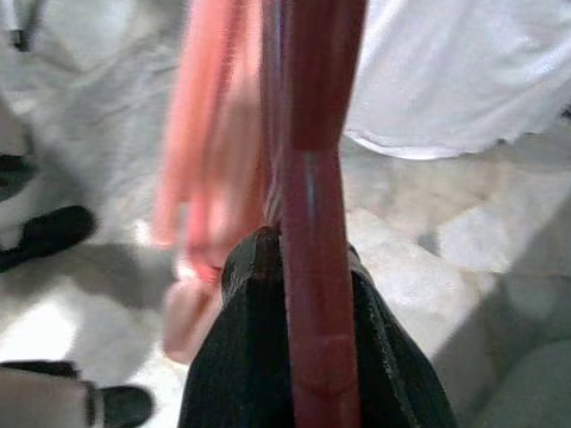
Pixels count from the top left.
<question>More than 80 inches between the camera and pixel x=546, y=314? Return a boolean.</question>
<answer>false</answer>
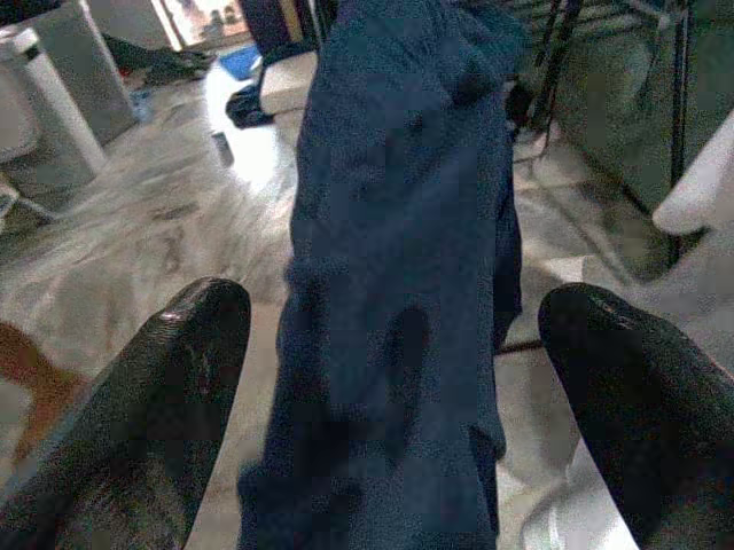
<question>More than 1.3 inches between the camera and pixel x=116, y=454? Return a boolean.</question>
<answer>true</answer>
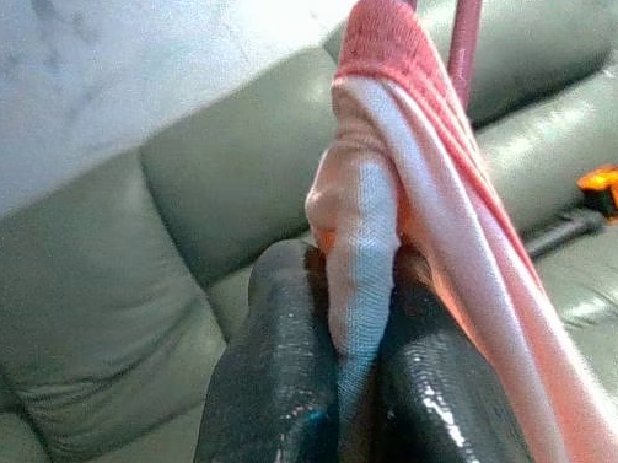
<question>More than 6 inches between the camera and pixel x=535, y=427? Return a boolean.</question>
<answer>false</answer>
